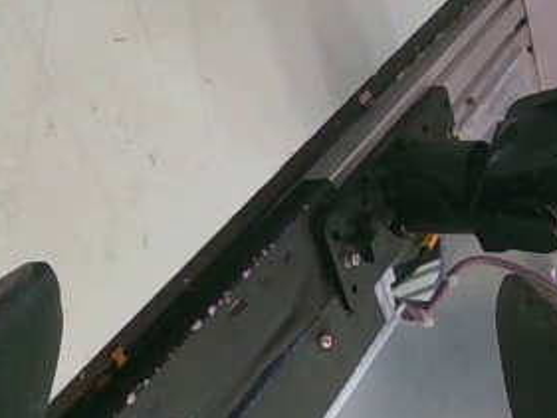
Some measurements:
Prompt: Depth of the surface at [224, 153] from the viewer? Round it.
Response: 45 cm

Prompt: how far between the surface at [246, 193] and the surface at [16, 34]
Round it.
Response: 16 cm

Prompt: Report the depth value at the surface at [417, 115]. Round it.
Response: 61 cm

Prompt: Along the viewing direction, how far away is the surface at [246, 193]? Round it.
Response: 47 cm

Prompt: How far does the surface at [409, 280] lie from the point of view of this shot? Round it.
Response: 61 cm

